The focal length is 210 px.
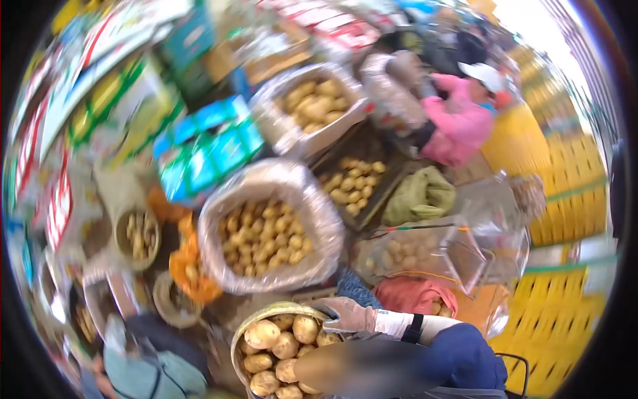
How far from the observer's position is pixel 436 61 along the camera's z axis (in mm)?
1324

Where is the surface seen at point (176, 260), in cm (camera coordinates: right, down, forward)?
(-63.3, 31.6, 74.5)

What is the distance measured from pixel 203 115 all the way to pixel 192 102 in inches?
22.12

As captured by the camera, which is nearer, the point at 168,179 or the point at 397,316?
the point at 397,316

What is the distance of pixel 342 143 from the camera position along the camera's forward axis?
1083mm

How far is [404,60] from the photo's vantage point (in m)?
1.024

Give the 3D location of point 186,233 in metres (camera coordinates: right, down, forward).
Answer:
(-0.660, 0.216, 0.898)

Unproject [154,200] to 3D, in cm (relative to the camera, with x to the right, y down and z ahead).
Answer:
(-88.8, 5.0, 88.6)

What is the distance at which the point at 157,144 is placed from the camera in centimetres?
70.5

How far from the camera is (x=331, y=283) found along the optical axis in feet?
3.397

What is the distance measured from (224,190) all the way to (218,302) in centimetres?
59.8

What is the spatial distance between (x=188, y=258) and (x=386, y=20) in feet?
6.550

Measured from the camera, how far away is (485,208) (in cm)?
72.0

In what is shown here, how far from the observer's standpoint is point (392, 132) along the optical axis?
48.27 inches

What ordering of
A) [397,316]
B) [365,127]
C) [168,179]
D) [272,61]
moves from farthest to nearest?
[365,127]
[272,61]
[168,179]
[397,316]

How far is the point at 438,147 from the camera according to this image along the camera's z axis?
3.458ft

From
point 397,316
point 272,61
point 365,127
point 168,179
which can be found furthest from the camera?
point 365,127

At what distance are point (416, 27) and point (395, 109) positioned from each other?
42.76 inches

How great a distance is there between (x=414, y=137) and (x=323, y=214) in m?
0.894

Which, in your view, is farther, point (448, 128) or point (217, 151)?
point (448, 128)

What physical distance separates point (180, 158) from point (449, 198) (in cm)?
123.3

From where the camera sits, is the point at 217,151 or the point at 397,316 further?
the point at 217,151

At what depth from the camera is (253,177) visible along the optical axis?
78.6cm
